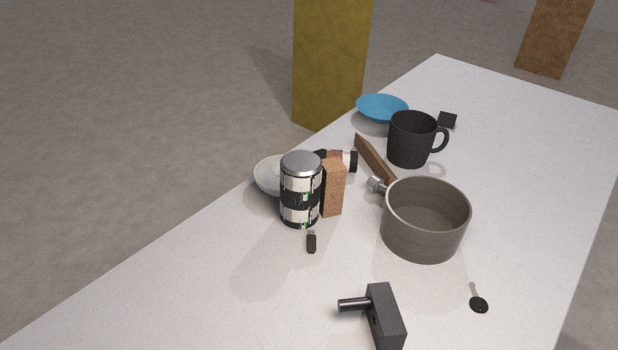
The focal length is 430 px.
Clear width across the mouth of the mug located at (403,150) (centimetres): 9
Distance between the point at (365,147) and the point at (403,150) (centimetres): 8
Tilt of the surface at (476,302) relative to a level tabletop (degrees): 0
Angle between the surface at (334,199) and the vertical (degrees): 0
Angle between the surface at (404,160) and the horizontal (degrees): 84
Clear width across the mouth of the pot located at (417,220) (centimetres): 13
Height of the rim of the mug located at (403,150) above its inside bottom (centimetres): 8
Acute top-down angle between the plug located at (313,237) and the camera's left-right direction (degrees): 90
